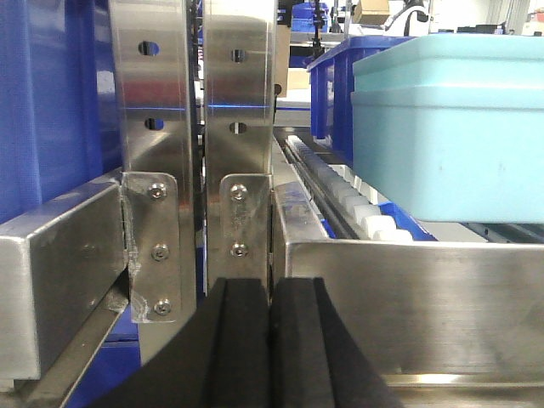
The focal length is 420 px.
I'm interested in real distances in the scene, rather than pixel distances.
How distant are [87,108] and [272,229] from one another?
164 millimetres

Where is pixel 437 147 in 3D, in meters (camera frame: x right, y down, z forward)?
(0.123, -0.027, 0.300)

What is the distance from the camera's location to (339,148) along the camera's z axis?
1.978 ft

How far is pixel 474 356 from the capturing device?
21.5 cm

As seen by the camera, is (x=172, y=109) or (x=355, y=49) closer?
(x=172, y=109)

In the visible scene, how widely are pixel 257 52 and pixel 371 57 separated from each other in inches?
7.24

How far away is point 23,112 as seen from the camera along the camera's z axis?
0.801 feet

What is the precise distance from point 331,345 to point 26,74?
23.4 cm

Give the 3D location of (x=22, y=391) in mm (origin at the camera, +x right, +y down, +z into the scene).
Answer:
(-125, 107, 220)

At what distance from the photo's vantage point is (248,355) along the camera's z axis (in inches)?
3.20

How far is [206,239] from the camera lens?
1.056 ft

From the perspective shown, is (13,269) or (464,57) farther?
(464,57)

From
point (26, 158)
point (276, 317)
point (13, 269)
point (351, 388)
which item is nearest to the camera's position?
point (351, 388)

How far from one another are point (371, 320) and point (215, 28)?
0.192 metres

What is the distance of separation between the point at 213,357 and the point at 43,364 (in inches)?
6.72

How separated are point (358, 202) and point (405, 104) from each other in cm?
11.7

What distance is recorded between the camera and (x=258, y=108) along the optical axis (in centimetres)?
28.5

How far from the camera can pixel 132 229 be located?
0.311 meters

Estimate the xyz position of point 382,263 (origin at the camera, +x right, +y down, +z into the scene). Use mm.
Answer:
(59, 38, 208)

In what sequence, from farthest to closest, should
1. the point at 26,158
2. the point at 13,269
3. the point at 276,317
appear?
the point at 26,158 → the point at 13,269 → the point at 276,317

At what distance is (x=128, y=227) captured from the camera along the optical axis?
31.0cm

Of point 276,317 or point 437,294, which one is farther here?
point 437,294

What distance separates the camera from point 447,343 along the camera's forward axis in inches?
8.41
